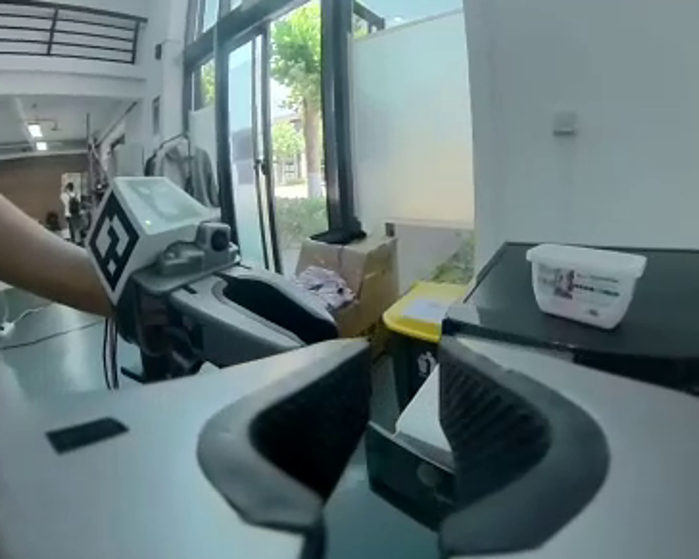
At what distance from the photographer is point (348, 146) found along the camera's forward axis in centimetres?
173.7

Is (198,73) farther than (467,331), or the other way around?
(198,73)

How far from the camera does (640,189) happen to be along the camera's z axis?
2.223 feet

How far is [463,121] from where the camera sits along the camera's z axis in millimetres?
1260

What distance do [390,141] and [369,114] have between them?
239mm

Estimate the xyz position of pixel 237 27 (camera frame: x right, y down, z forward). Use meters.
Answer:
(-1.173, -2.220, 2.006)

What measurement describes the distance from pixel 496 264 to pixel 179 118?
12.840 ft

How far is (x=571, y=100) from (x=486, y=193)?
1.629 feet

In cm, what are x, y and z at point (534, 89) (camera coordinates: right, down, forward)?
(68.5, -68.3, 77.4)

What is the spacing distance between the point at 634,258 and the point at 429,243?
1662 millimetres

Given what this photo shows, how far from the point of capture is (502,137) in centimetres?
92.7

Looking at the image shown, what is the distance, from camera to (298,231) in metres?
2.391

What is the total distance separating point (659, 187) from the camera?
629mm

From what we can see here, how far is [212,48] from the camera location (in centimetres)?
234.9

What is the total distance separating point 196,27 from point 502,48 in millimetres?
3737

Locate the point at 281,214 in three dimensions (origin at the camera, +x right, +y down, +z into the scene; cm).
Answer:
(-59.5, -54.0, 245.5)

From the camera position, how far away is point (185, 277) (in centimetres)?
20.1

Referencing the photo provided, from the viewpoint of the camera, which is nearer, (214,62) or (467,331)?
(467,331)

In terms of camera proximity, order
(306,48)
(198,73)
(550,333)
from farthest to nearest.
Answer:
(198,73) → (306,48) → (550,333)

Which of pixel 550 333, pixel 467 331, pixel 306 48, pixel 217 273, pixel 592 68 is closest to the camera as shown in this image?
pixel 217 273

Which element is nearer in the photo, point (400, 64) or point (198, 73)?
point (400, 64)

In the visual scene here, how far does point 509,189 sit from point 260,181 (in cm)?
203.4

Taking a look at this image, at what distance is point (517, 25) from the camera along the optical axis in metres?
0.699
